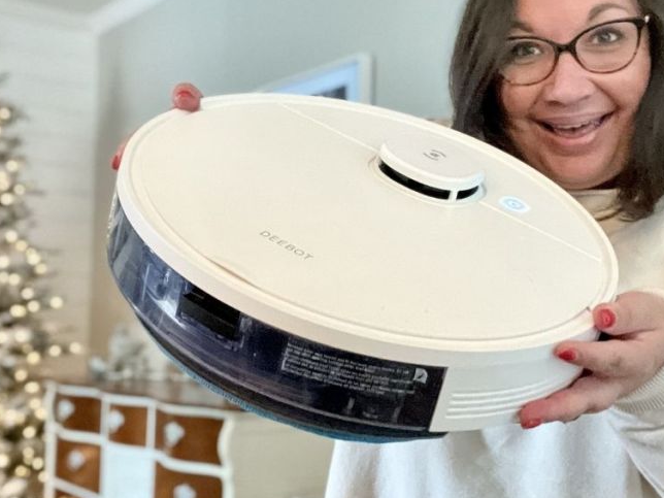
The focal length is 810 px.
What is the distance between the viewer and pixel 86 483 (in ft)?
8.91

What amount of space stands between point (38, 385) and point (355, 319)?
3.20 metres

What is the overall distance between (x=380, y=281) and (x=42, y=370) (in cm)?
332

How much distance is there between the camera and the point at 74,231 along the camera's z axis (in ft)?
13.5

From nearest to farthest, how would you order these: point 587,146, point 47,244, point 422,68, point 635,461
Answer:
point 635,461
point 587,146
point 422,68
point 47,244

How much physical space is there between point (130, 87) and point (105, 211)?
62cm

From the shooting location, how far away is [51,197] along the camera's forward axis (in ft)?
13.3

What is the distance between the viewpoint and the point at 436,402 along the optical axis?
413mm

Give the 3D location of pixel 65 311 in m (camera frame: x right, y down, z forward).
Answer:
(-1.29, 0.31, 4.07)

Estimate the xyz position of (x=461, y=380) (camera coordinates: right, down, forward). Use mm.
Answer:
(66, 67, 407)

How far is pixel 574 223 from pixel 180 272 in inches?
10.6

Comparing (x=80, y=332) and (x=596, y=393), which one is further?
(x=80, y=332)

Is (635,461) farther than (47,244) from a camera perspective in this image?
No

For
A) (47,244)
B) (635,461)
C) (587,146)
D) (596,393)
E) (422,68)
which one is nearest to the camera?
(596,393)

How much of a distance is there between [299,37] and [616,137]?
86.8 inches

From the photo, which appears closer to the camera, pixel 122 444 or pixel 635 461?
pixel 635 461

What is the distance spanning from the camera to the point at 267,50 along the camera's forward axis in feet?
9.51

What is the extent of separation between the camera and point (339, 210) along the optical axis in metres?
0.49

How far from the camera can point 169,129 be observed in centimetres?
56

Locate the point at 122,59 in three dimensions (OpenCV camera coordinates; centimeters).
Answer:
(-99, -90, 394)

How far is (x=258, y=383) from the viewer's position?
0.43m

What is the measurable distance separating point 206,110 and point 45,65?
380cm

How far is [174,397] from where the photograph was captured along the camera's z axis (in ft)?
7.42
